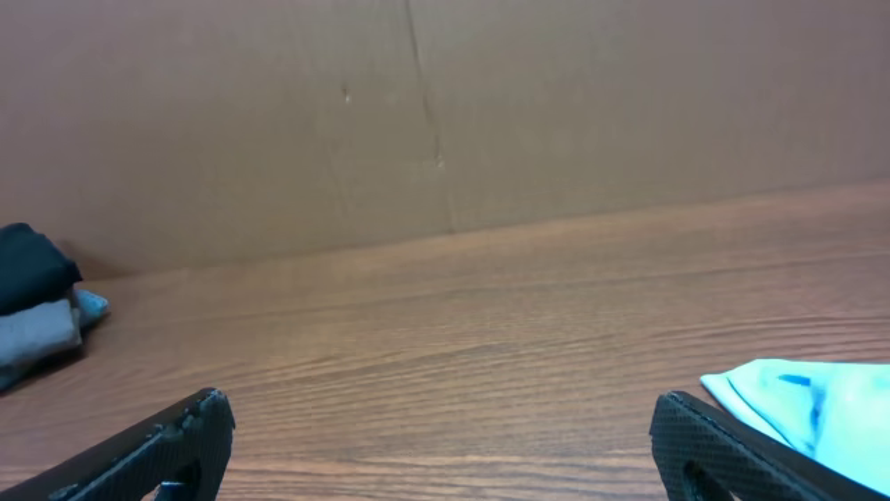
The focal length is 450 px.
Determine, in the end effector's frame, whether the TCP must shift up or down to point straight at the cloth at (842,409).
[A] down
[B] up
A
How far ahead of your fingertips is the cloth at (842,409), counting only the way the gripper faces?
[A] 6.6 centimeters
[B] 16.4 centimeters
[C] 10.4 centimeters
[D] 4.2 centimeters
C
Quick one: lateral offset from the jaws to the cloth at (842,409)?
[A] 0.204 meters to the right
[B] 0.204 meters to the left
A
